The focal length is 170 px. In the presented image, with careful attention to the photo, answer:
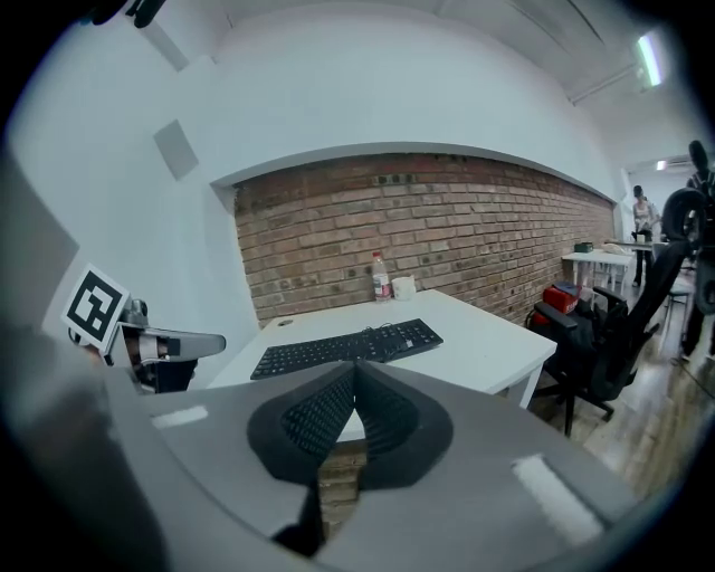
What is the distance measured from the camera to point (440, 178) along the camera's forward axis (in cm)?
72.7

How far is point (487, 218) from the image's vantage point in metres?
0.781

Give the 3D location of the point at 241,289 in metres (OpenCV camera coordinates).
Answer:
(-0.534, 0.034, 0.693)

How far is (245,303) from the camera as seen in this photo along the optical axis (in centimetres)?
70.1

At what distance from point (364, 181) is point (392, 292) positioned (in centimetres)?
52.8

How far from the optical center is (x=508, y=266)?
0.838 meters

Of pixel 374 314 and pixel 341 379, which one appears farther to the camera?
pixel 374 314

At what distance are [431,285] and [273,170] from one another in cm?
91.4

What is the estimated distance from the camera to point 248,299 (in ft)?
2.399

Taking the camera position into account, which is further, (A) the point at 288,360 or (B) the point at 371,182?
(B) the point at 371,182

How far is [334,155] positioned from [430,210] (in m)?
0.508

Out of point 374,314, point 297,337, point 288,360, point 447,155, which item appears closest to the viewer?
point 288,360

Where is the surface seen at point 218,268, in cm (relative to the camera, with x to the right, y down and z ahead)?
(-55.8, -5.6, 56.6)

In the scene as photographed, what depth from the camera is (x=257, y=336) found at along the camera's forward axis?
0.577 meters

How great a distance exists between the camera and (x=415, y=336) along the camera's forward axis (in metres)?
0.381

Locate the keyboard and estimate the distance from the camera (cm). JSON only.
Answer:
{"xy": [346, 345], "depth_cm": 39.3}

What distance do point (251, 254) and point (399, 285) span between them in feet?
2.269

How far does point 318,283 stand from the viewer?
0.763 m
